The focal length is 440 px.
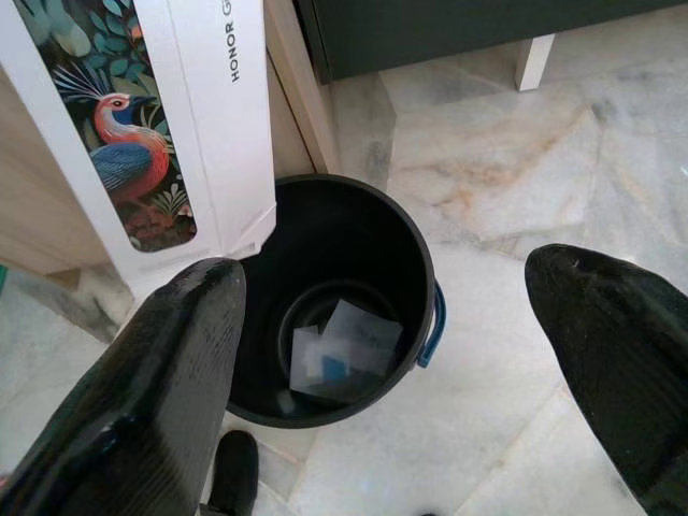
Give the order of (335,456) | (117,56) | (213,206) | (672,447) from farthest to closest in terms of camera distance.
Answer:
(335,456), (213,206), (117,56), (672,447)

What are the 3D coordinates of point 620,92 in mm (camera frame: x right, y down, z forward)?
(531, -308, 818)

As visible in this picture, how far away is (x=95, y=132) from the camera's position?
0.226m

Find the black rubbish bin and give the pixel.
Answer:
(355, 231)

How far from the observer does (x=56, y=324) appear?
863mm

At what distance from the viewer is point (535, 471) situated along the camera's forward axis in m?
0.623

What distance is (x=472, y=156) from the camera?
820mm

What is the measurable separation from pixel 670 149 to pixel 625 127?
8.3 centimetres

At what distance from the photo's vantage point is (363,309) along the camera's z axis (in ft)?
2.412

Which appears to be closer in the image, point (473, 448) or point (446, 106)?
point (473, 448)

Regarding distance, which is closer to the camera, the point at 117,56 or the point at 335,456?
the point at 117,56

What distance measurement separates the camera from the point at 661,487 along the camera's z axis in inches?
2.57

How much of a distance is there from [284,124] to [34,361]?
72.4cm

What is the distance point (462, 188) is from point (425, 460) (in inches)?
18.36

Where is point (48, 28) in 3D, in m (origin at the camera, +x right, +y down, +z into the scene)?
(-0.126, -0.098, 0.188)

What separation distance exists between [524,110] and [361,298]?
1.591 feet

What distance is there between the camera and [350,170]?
85.7 cm

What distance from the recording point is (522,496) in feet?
2.016
